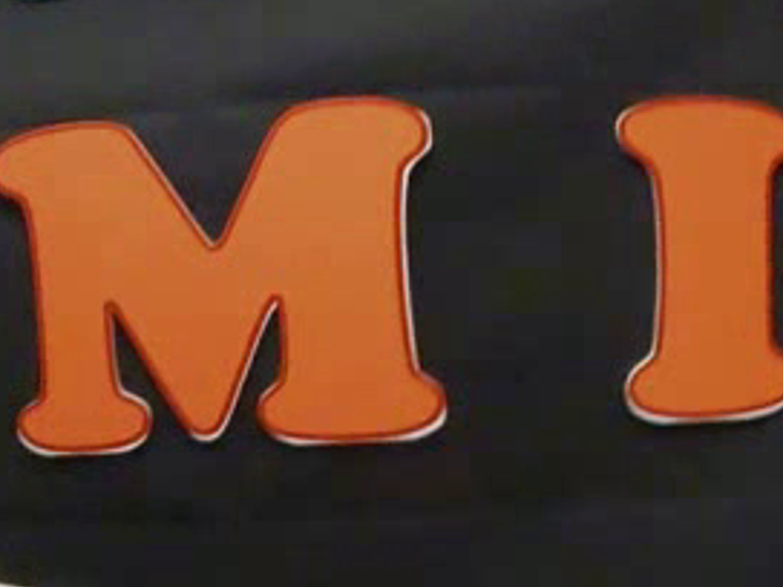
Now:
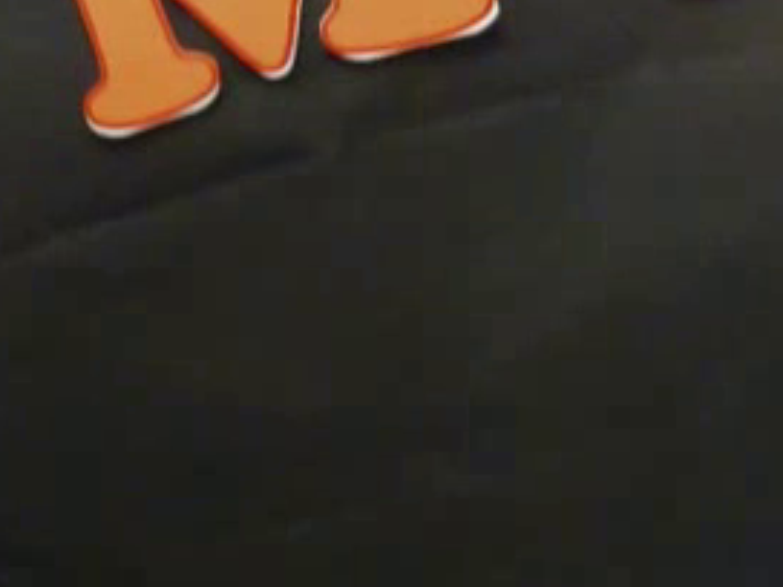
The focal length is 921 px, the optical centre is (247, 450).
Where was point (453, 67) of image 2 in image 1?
[382, 465]
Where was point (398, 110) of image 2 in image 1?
[316, 497]
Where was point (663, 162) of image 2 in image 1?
out of view
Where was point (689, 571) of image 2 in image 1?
out of view
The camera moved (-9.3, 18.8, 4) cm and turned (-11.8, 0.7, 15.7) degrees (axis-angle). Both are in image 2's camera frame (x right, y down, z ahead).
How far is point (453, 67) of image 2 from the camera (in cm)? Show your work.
In image 1: (382, 465)
Lens distortion: too large to triangulate
Depth ≈ 66.9 cm
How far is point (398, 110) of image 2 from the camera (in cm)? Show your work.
In image 1: (316, 497)
Lens distortion: too large to triangulate
Depth ≈ 68.9 cm
